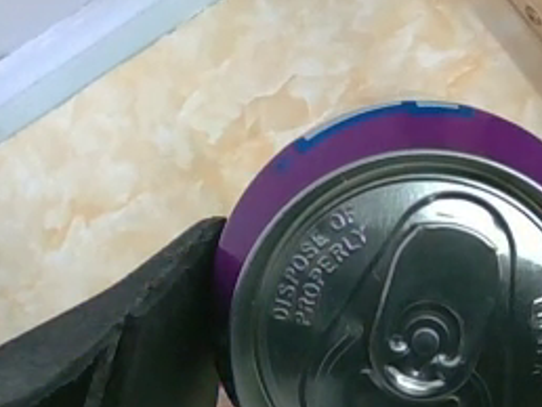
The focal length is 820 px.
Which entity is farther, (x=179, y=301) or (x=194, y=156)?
(x=194, y=156)

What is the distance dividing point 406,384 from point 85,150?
15.87 inches

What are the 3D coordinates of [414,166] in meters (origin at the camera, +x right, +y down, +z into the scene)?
(0.019, -0.005, 0.108)

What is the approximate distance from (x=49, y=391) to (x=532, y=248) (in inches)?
2.46

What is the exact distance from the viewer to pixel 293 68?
0.47 metres

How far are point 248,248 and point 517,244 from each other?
1.48 inches

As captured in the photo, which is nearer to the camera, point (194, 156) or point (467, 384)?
point (467, 384)

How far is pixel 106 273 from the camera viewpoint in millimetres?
476

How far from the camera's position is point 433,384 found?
0.11m

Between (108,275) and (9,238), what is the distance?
0.207 ft

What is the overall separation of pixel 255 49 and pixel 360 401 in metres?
0.38

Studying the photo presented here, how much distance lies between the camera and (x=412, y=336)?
0.11 meters

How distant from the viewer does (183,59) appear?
0.49 m

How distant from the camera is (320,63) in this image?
18.41 inches

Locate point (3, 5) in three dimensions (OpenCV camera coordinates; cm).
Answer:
(-14.4, -10.9, 47.1)

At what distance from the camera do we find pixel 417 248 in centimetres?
11.0

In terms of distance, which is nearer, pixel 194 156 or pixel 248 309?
pixel 248 309

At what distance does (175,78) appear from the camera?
0.49m

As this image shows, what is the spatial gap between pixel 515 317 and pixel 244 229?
4.1 centimetres

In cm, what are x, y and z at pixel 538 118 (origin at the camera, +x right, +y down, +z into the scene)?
(14.6, -4.6, 43.1)

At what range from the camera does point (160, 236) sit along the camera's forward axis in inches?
18.58
